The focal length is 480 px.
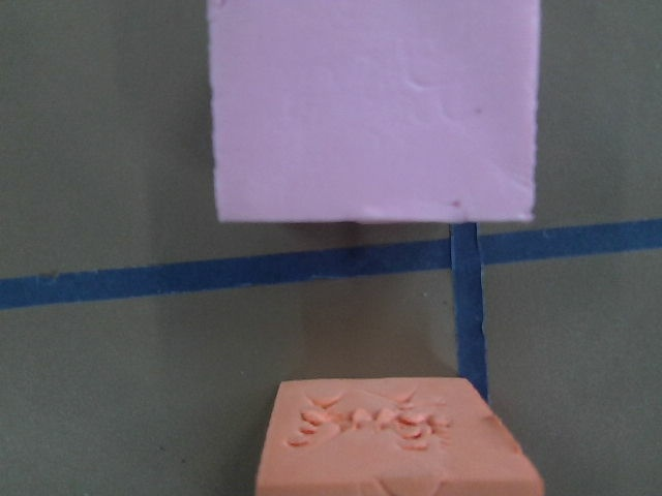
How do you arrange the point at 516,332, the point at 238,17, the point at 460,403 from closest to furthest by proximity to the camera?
the point at 238,17, the point at 460,403, the point at 516,332

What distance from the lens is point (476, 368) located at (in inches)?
6.28

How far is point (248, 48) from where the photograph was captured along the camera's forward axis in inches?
3.51

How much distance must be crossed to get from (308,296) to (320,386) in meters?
0.029

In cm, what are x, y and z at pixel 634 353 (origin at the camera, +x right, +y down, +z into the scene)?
(10.1, 3.4, 16.0)

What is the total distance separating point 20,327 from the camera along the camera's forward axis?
15.4 cm

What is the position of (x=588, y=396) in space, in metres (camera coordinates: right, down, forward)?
(0.086, 0.049, 0.161)

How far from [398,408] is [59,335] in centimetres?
11.0

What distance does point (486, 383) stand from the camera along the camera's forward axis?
6.30 inches

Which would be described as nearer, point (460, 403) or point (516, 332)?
point (460, 403)

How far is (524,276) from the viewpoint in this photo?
15.6 centimetres

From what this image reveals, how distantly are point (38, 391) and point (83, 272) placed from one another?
43 millimetres

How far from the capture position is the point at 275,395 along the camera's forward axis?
0.159 meters

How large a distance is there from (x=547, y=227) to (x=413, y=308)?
50 millimetres

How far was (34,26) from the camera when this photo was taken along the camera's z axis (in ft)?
0.470

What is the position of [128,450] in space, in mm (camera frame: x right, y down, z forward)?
(-68, 67, 160)

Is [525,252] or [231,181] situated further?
[525,252]

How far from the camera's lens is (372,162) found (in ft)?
0.303

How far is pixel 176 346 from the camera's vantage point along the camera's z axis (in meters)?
0.156

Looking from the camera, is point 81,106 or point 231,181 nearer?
point 231,181

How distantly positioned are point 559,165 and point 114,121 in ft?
0.456

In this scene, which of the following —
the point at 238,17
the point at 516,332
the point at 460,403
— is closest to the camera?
the point at 238,17
